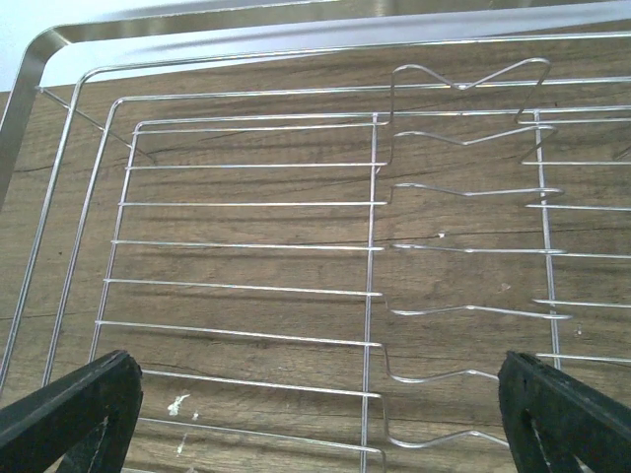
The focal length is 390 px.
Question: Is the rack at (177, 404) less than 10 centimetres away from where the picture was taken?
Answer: nope

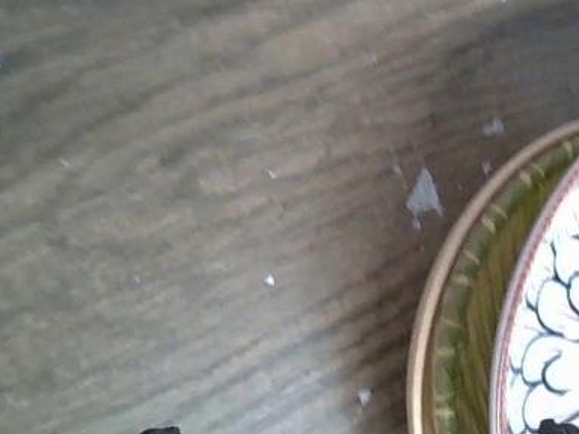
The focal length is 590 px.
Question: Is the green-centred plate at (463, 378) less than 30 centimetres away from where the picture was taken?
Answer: yep

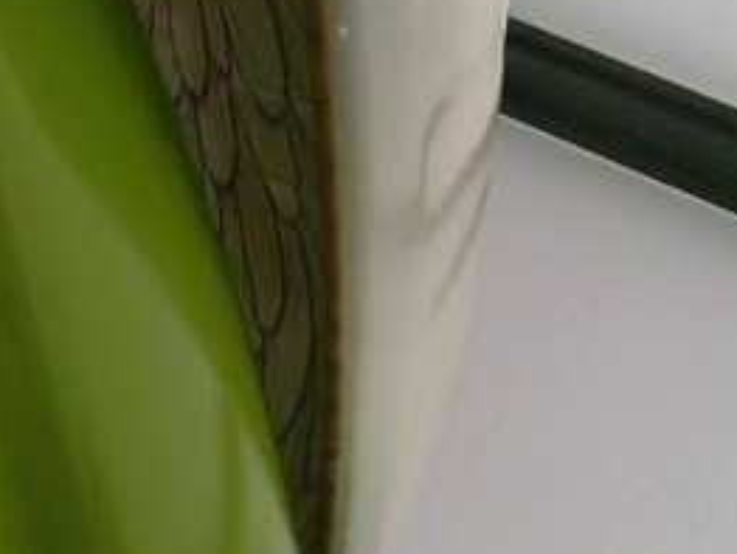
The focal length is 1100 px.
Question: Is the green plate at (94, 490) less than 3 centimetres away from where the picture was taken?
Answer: nope

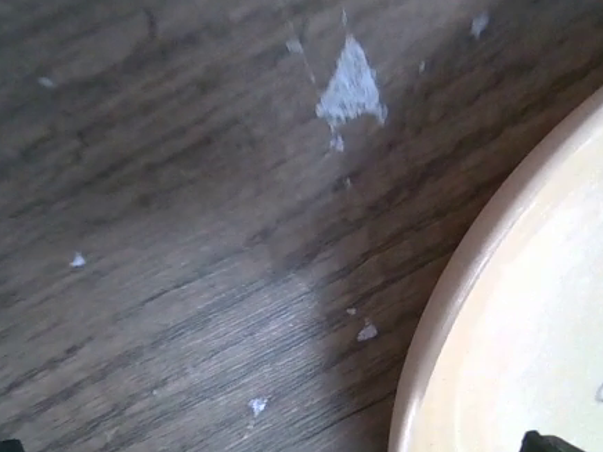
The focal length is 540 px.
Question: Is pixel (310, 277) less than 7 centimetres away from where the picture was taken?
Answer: nope

